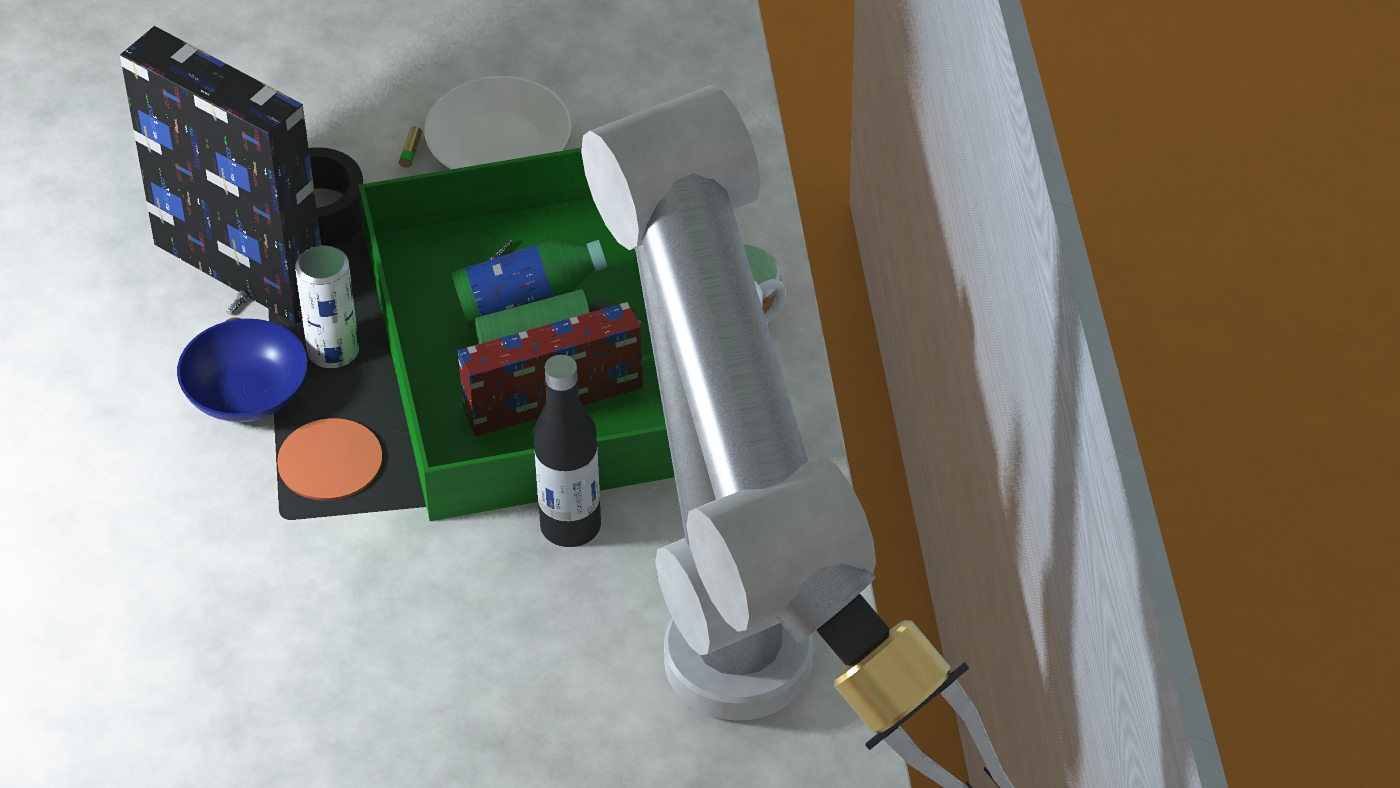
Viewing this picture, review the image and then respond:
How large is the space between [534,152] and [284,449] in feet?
1.571

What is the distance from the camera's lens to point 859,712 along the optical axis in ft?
9.665

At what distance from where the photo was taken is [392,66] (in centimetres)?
401.8

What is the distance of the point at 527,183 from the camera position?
3839 millimetres

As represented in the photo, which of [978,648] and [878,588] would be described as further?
[878,588]

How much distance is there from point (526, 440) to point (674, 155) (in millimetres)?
657

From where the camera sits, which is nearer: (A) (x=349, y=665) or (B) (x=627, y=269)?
(A) (x=349, y=665)

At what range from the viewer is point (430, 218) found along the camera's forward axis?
3846 millimetres

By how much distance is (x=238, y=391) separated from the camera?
12.142 ft

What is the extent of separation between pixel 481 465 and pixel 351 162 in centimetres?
46.5

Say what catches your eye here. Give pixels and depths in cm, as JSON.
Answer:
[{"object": "battery", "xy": [410, 147], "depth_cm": 391.5}, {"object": "box", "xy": [520, 359], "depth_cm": 360.1}]

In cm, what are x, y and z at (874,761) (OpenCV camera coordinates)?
(16.2, 34.1, 339.4)

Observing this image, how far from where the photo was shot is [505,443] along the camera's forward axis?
3.652 metres

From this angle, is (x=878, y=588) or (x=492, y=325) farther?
(x=878, y=588)

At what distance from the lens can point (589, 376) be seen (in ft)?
11.989

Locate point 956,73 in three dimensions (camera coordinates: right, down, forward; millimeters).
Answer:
(260, -325, 3705)

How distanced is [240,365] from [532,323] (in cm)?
30.6

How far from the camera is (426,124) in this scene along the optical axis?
392.3 centimetres
